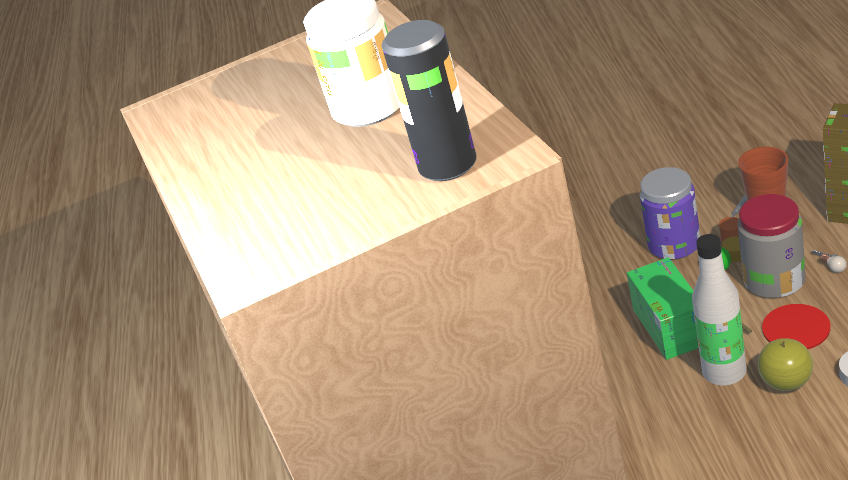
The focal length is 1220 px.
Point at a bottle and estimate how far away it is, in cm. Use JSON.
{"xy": [717, 317], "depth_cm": 158.8}
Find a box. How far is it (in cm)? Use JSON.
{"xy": [664, 306], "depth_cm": 170.1}
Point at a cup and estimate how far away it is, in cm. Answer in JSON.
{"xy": [764, 171], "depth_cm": 190.9}
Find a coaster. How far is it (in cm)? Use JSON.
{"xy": [797, 324], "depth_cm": 171.4}
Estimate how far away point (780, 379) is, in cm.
159.5
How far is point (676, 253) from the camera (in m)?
1.87
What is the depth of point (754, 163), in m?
1.90
